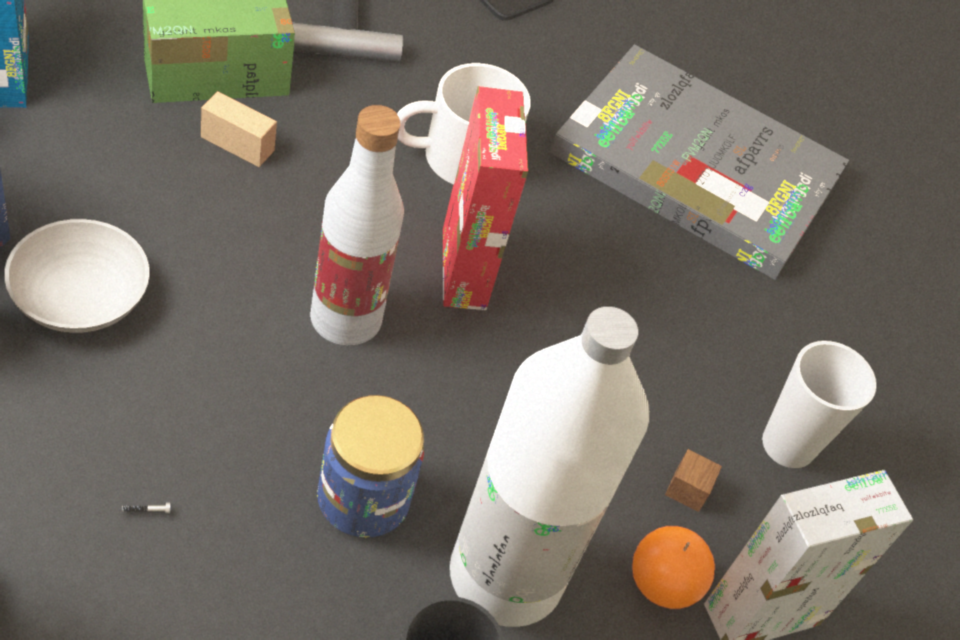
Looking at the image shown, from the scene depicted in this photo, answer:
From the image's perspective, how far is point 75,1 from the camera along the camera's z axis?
1.310 metres

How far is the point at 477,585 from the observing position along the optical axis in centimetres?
97.1

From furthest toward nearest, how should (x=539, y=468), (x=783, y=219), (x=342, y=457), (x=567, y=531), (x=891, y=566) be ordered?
(x=783, y=219) > (x=891, y=566) > (x=342, y=457) > (x=567, y=531) > (x=539, y=468)

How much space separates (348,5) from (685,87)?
0.343 metres

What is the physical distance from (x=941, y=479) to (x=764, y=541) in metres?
0.289

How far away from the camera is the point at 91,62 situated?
1.265 m

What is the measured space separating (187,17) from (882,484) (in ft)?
2.343

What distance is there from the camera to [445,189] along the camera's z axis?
1.249 m

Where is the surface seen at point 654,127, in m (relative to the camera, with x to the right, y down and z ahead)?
(0.168, -0.185, 1.311)

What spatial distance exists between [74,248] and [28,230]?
49 millimetres

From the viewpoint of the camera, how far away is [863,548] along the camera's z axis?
0.927 metres

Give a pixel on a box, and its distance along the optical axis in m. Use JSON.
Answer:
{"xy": [217, 48], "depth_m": 1.215}

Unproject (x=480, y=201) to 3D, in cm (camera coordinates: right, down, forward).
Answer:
(0.0, -9.2, 106.0)

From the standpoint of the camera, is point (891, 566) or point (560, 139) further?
point (560, 139)

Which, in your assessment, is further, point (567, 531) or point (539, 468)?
point (567, 531)

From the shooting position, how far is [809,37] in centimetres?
148.0

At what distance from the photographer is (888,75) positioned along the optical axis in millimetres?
1465

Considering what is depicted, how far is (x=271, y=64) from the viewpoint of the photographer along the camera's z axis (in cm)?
124.7
